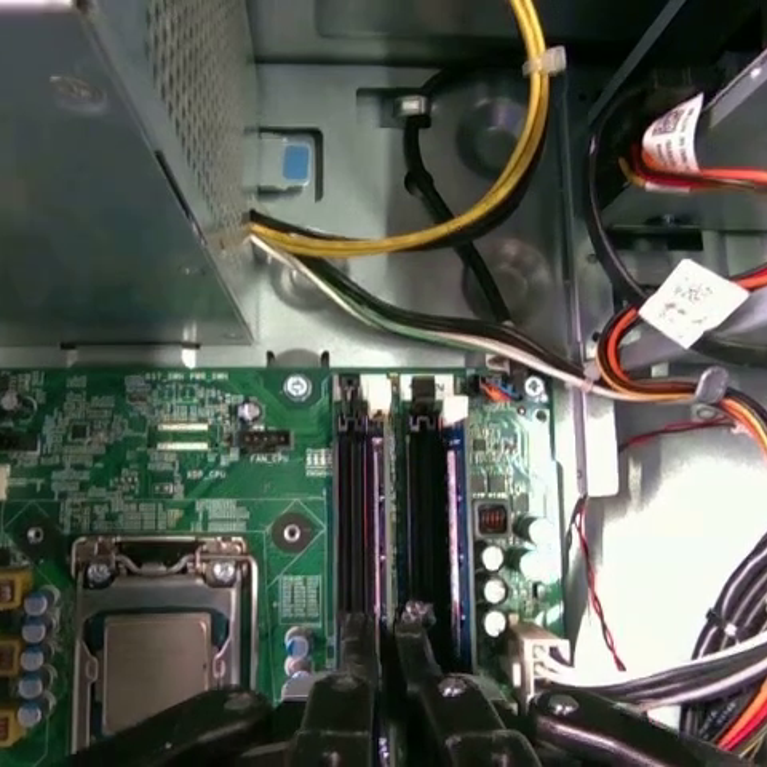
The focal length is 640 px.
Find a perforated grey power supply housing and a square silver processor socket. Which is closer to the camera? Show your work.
Perforated grey power supply housing: pixel (11, 158), depth ≈ 8.1 cm
Square silver processor socket: pixel (160, 655), depth ≈ 17.7 cm
Depths: 8.1 < 17.7
Closer: perforated grey power supply housing
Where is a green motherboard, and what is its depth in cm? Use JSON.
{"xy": [154, 464], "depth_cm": 18.9}
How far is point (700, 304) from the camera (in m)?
0.12
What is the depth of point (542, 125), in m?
0.14
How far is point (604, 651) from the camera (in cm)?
19.7
